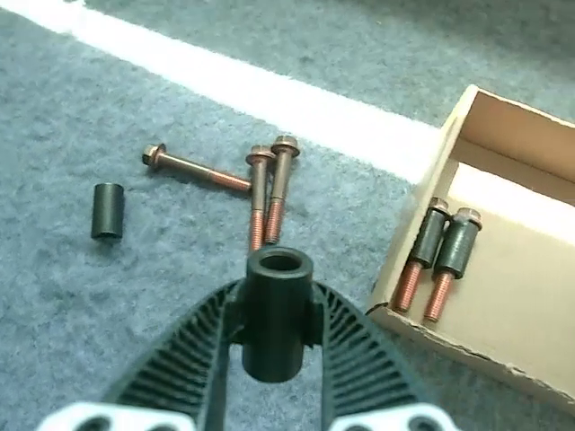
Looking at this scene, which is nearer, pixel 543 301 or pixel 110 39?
pixel 543 301

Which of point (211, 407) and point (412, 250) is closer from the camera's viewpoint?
point (211, 407)

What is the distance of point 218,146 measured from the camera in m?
0.29

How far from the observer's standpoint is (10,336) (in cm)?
23.3

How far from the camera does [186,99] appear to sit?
0.30 metres

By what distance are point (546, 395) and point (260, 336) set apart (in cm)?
17.1

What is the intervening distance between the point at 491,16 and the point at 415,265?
0.24 meters

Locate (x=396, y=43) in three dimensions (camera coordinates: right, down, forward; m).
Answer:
(0.080, -0.140, 0.329)

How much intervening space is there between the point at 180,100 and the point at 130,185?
75 mm

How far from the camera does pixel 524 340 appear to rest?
0.24 metres

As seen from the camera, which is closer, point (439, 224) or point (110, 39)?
point (439, 224)

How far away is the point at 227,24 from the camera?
330 millimetres

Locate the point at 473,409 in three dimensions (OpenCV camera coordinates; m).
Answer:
(0.098, 0.107, 0.226)

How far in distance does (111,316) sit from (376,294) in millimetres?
155

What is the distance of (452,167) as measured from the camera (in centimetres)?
28.5

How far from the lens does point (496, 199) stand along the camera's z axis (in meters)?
0.28

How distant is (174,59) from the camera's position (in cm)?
31.5

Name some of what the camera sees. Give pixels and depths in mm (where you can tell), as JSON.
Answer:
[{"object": "loose sleeve", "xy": [109, 211], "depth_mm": 250}, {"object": "cardboard box", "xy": [476, 360], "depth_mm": 200}, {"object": "black sleeve", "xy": [277, 270]}]
